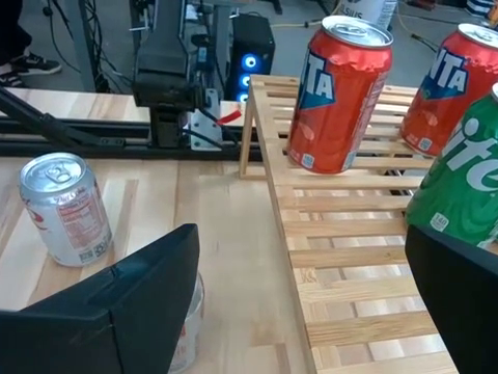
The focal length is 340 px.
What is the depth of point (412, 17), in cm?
436.8
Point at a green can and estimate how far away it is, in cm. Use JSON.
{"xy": [490, 167], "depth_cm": 20.2}
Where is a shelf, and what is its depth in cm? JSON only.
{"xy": [344, 281], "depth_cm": 23.5}
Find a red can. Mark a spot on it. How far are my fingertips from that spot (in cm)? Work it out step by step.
Where the fingertips would meet: at (312, 241), depth ≈ 10.9 cm
Red can: at (344, 95), depth ≈ 26.0 cm
Forward = object depth - fingertip depth = 26.0 - 10.9 = 15.1 cm
Right of the fingertips ≈ 4.0 cm
Down from the fingertips ≈ -8.7 cm
Straight-line distance = √(forward² + right² + down²) = √(15.1² + 4.0² + (-8.7)²) = 17.9 cm
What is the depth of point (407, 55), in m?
3.328
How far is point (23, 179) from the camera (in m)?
0.308
